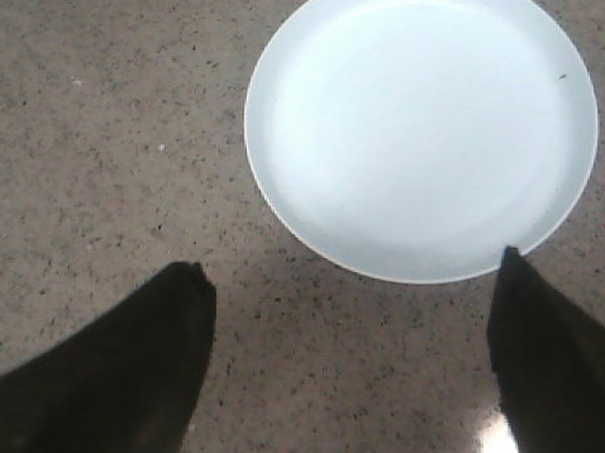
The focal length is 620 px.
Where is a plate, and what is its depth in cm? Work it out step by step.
Pixel: (422, 113)
Edges: (244, 124), (598, 124)
Size in pixels = 598 − 244 = 354 px
True size ≈ 18.4 cm
Depth = focal length × true size / size in pixels = 620 × 18.4 / 354 = 32.2 cm
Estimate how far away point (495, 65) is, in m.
0.351
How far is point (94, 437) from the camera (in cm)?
7.7
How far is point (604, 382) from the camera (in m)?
0.078
